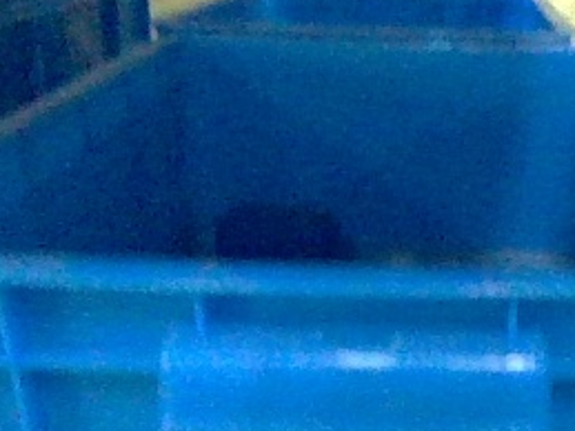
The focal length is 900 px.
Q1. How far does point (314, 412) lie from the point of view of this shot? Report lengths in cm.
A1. ~23.6 centimeters

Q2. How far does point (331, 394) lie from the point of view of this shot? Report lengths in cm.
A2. ~23.4 centimeters

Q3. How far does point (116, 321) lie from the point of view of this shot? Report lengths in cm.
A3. ~25.0 centimeters

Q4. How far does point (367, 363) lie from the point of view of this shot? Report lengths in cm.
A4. ~23.2 centimeters

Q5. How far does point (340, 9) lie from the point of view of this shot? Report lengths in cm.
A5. ~106.7 centimeters

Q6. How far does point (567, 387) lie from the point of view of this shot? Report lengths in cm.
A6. ~24.2 centimeters

